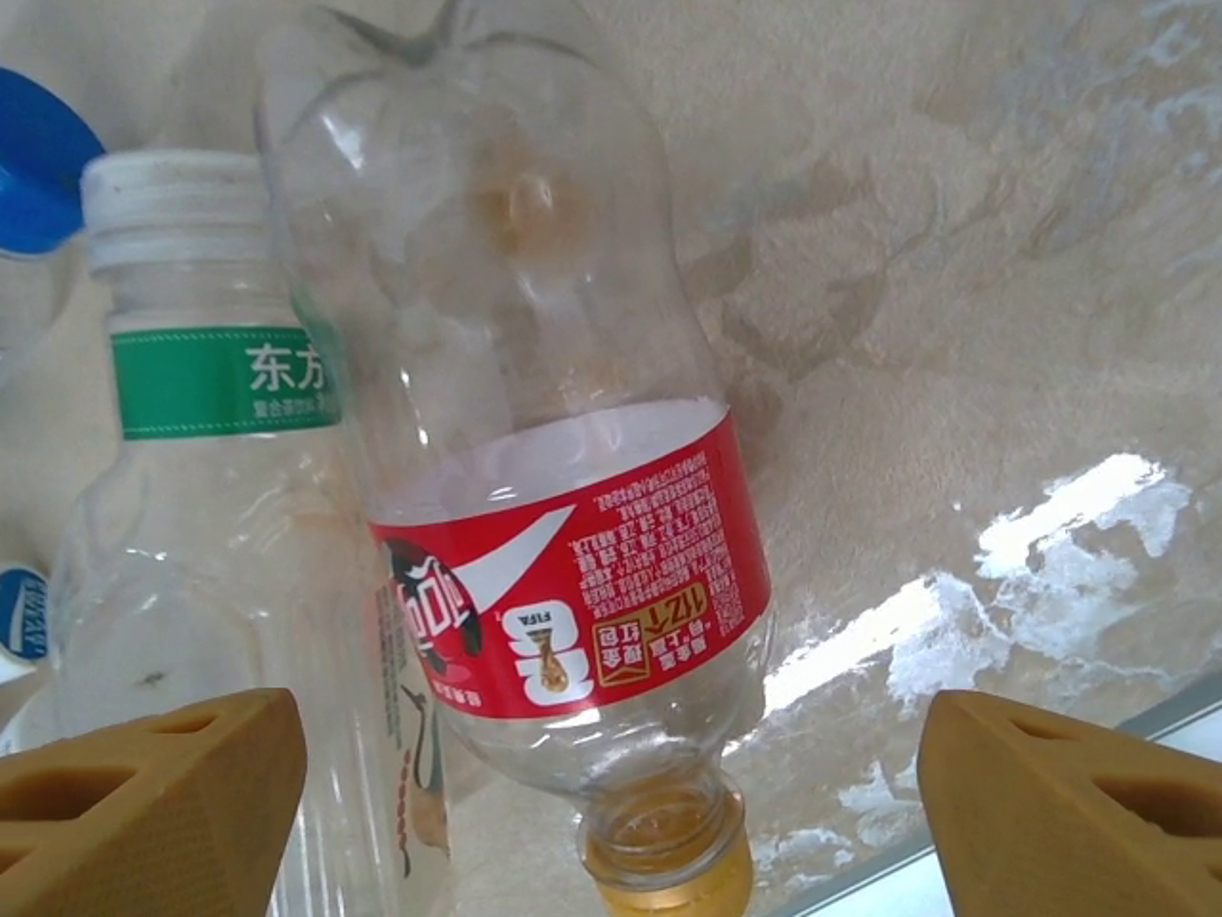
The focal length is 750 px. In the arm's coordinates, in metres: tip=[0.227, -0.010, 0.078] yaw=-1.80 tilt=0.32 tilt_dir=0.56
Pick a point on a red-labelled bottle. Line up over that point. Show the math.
Red-labelled bottle: at (571, 575)
Where the gripper would land: (628, 685)
Error right in the picture ≈ -0.008 m
Error up in the picture ≈ 0.016 m
Picture right, in the arm's axes = (cos(yaw), sin(yaw)) = (cos(-1.80), sin(-1.80)) = (-0.227, -0.974)
Picture up, in the arm's axes = (-sin(yaw), cos(yaw)) = (0.974, -0.227)
Move = error right * picture right + error up * picture up = -0.008 * (-0.227, -0.974) + 0.016 * (0.974, -0.227) = (0.017, 0.004) m
Goal = tip + move = (0.227, -0.010) + (0.017, 0.004) = (0.244, -0.006) m
Distance to move = sqrt(0.017^2 + 0.004^2) = 0.017 m
Lined up to begin with (within 0.02 m)? 0.017 < 0.02, so yes
